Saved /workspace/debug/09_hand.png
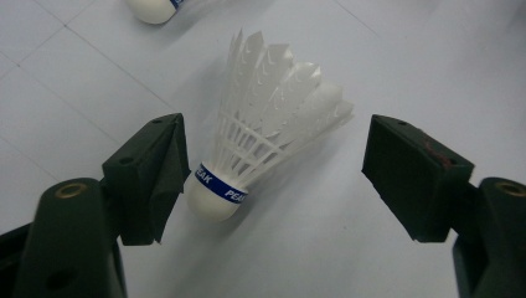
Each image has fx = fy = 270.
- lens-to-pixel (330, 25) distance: 164mm
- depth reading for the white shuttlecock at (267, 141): 106mm
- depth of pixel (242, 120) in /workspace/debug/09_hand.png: 106mm
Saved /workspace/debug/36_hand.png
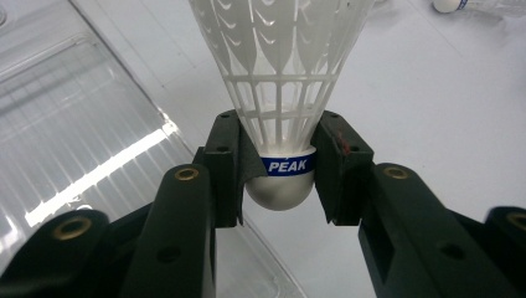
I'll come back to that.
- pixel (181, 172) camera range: 78mm
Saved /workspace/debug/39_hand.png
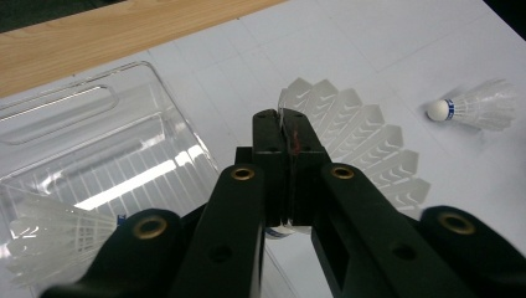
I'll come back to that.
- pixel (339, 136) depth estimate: 169mm
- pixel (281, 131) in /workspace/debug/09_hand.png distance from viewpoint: 104mm
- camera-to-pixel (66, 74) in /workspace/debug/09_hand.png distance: 132mm
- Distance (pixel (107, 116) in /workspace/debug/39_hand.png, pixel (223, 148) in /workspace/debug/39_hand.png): 118mm
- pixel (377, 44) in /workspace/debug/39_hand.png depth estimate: 365mm
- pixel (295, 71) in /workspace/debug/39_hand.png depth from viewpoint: 323mm
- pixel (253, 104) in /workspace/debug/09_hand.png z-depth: 103mm
